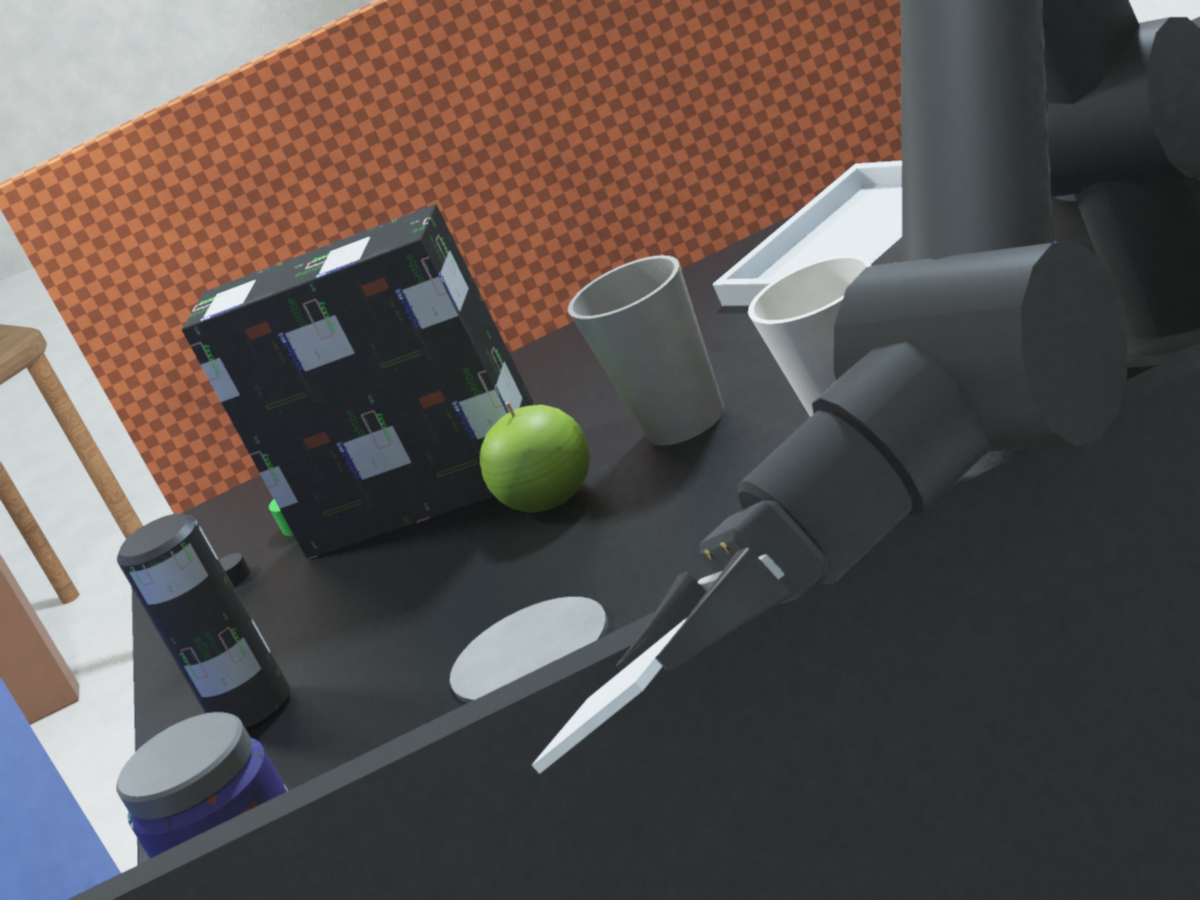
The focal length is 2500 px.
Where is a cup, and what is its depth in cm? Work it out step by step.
Pixel: (651, 347)
Endpoints: (613, 270), (710, 426)
Span in pixels = √((710 - 613)² + (426 - 270)²) = 184 px
True span ≈ 12.2 cm
Distance = focal length · true span / span in pixels = 2500 · 12.2 / 184 = 165.8 cm
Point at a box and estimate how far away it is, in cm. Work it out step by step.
Pixel: (361, 379)
Endpoints: (302, 254), (431, 517)
Span in pixels = √((431 - 302)² + (517 - 254)²) = 293 px
True span ≈ 19.7 cm
Distance = focal length · true span / span in pixels = 2500 · 19.7 / 293 = 168.1 cm
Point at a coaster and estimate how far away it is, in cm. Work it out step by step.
Pixel: (526, 644)
Endpoints: (450, 678), (599, 605)
Span in pixels = √((599 - 450)² + (678 - 605)²) = 166 px
True span ≈ 9.7 cm
Distance = focal length · true span / span in pixels = 2500 · 9.7 / 166 = 146.1 cm
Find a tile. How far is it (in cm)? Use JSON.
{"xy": [605, 703], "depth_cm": 101.6}
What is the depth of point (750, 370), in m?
1.685
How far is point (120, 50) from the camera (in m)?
5.088
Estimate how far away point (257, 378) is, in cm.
165.8
